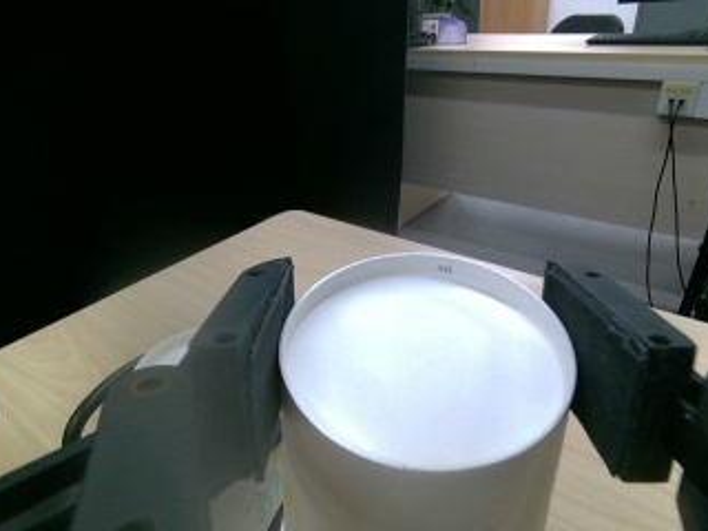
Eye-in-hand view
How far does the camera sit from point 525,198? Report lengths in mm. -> 1601 mm
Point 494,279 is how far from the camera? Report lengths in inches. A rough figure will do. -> 4 in
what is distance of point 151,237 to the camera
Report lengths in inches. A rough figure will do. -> 44 in
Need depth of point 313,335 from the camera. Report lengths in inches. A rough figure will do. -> 4 in
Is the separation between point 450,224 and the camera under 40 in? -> no
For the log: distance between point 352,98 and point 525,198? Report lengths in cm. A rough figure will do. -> 68 cm
